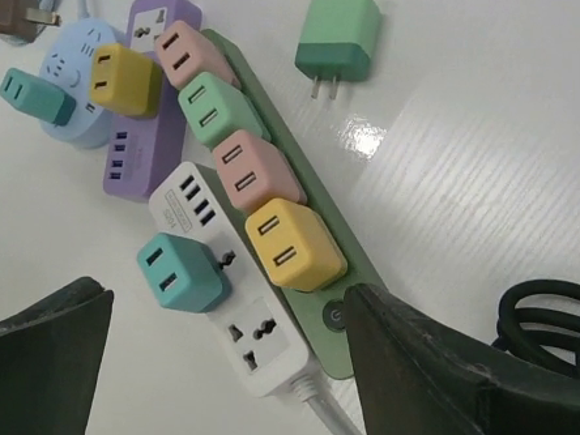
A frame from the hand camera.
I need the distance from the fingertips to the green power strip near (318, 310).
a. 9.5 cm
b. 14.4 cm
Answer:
b.
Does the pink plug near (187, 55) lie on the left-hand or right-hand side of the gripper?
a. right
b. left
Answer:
b.
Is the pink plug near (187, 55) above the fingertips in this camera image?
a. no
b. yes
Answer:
b.
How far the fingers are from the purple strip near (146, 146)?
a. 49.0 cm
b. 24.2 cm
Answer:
b.
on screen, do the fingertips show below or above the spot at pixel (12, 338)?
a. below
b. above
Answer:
b.
